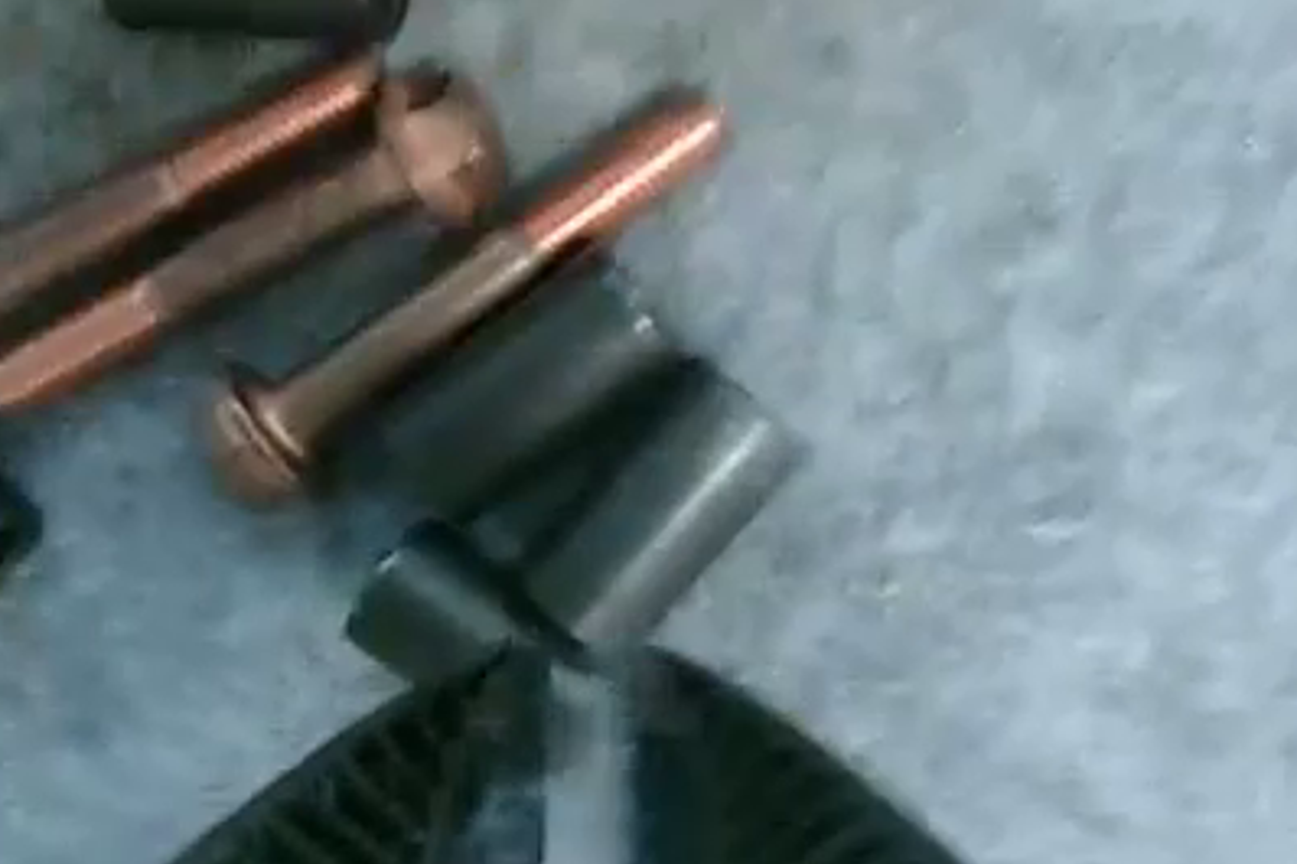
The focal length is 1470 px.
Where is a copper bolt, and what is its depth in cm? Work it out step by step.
Position in the image: (272, 428)
Endpoints: (219, 469), (680, 96)
Apparent size = √((680 - 219)² + (469 - 96)²) = 593 px
Actual size ≈ 7.3 cm
Distance from the camera = focal length · actual size / apparent size = 1470 · 7.3 / 593 = 18.1 cm
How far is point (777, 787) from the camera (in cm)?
10.8
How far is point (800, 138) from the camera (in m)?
0.180
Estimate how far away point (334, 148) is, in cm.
18.4
